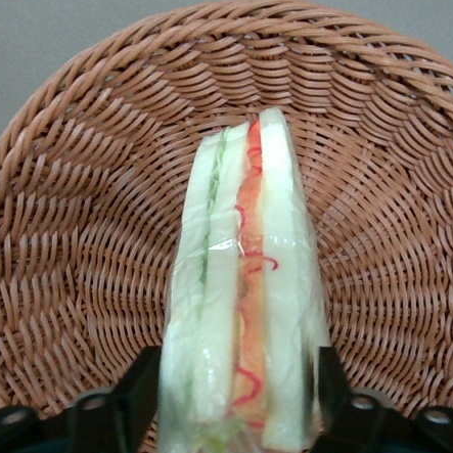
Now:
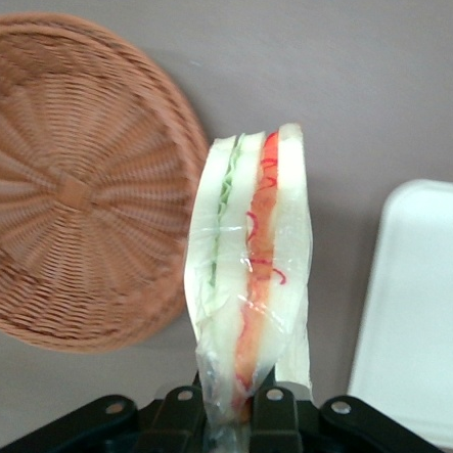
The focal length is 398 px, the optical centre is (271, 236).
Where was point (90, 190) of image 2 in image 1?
hidden
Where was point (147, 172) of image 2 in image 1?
[385, 307]
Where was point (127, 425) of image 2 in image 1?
on the gripper
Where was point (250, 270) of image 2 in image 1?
moved
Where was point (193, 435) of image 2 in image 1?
on the gripper
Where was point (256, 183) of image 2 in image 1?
moved
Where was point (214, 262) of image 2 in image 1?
moved
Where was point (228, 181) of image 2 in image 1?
moved
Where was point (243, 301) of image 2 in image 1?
moved
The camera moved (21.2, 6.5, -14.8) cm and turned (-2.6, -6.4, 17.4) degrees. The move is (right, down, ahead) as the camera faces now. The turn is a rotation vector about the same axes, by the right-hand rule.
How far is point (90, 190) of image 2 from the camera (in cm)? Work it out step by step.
In image 1: hidden, so can't triangulate
Depth by eye ≈ 37.6 cm
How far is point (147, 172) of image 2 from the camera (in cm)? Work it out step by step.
In image 1: (385, 307)
Lens distortion: small
With the camera's turn undone = (385, 307) rotated by (2.6, 6.4, -17.4) degrees = (448, 246)
Parallax in x = 448 − 147 = 301 px
Pixels from centre = 448 − 271 = 177 px
Depth = (focal length × move right − pixels from centre × move ahead) / parallax = (398 × 21.2 − 177 × (-14.8)) / 301 = (8437.6 − (-2619.6)) / 301 = 11057.2 / 301 = 36.7 cm
